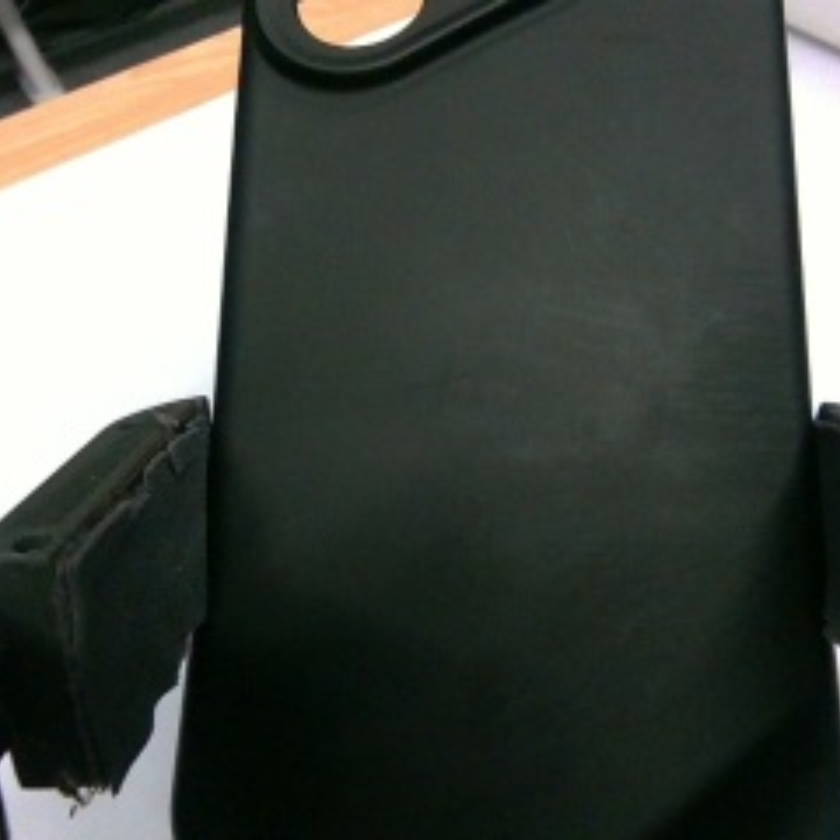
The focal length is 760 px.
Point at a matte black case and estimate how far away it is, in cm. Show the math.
Position in the image: (512, 649)
Opposite edges: (218, 420), (806, 420)
Size in the image = 806 - 218 = 588 px
True size: about 6.5 cm
Depth = focal length * true size / size in the image = 760 * 6.5 / 588 = 8.4 cm
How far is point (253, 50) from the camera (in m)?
0.092
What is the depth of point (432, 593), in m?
0.082
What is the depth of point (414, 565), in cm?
8.2
